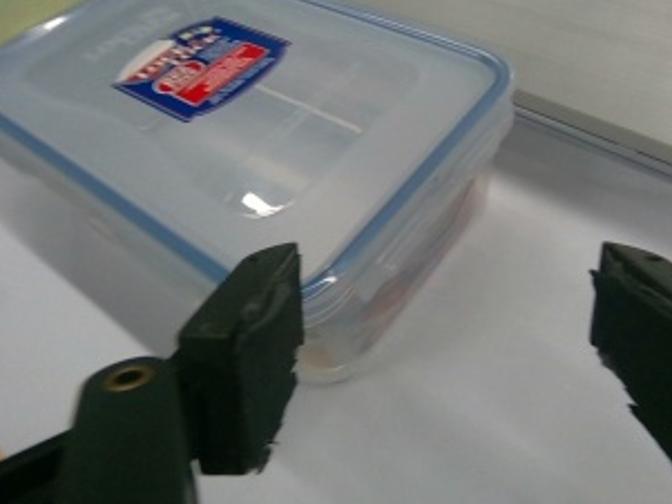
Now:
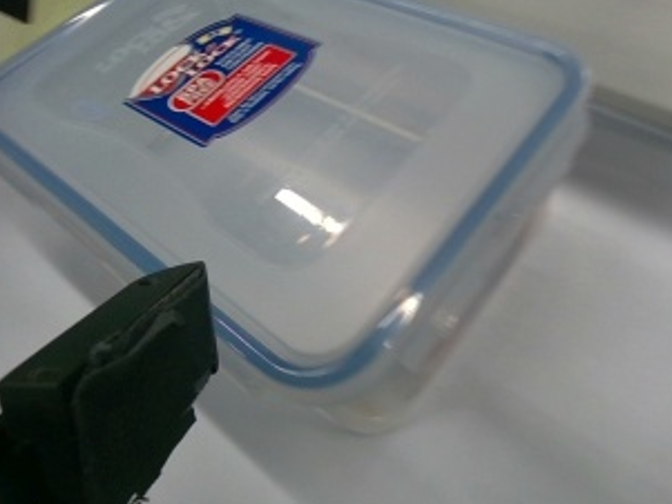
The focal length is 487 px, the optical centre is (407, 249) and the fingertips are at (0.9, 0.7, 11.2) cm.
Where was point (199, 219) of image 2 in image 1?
[182, 182]
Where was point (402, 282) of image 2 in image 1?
[352, 232]
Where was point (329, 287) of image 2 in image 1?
[291, 236]
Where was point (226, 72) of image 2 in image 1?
[207, 63]
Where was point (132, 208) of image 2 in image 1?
[120, 172]
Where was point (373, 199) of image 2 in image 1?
[330, 169]
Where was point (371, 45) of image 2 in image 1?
[334, 46]
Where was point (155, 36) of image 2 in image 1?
[140, 32]
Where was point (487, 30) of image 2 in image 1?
[433, 37]
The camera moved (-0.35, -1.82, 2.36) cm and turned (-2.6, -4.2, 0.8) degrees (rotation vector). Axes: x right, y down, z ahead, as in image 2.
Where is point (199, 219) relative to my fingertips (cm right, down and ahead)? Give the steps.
Match in image 1: (182, 182)
Lens distortion: small
Corrected for the turn = (182, 182) rotated by (2.6, 4.2, -0.8) degrees = (222, 165)
Parallax in y = 165 - 219 = -54 px
Pixels from centre = 165 - 249 = -84 px
Depth = (focal length * move down - pixels from centre * move ahead) / parallax = (487 * (-1.82) - (-84) * 2.36) / (-54) = (-886.34 - (-198.24)) / (-54) = -688.1 / (-54) = 12.7 cm
Right of the camera = (x - centre x) * depth / focal length = (199 - 407) * 12.7 / 487 = -5.4 cm
Down from the camera = (y - centre y) * depth / focal length = (219 - 249) * 12.7 / 487 = -0.8 cm
From the fingertips = (right, down, depth) - fingertips = (-5.4, -0.8, 12.7) - (0.9, 0.7, 11.2) = (-6.3, -1.5, 1.5) cm
Would closing now pinch that exact spot? no
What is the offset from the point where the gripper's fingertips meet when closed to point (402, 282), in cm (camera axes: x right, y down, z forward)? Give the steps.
Match in image 1: (352, 232)
Lens distortion: small
Corrected for the turn = (352, 232) rotated by (2.6, 4.2, -0.8) degrees = (387, 210)
Parallax in y = 210 - 282 = -72 px
Pixels from centre = 210 - 249 = -39 px
Depth = (focal length * move down - pixels from centre * move ahead) / parallax = (487 * (-1.82) - (-39) * 2.36) / (-72) = (-886.34 - (-92.04)) / (-72) = -794.3 / (-72) = 11.0 cm
Right of the camera = (x - centre x) * depth / focal length = (402 - 407) * 11.0 / 487 = -0.1 cm
Down from the camera = (y - centre y) * depth / focal length = (282 - 249) * 11.0 / 487 = 0.7 cm
From the fingertips = (right, down, depth) - fingertips = (-0.1, 0.7, 11.0) - (0.9, 0.7, 11.2) = (-1.0, 0.0, -0.2) cm
Would closing now pinch that exact spot? yes
